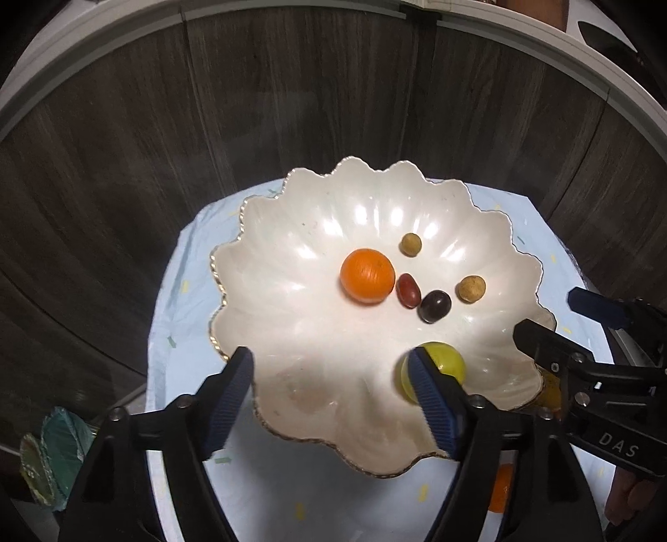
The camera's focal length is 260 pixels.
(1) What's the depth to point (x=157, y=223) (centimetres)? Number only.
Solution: 31.5
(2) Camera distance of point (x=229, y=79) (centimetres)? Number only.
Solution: 23.5
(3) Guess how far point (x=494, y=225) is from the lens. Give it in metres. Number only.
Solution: 0.221
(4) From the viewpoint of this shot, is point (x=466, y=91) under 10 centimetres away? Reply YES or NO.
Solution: NO.
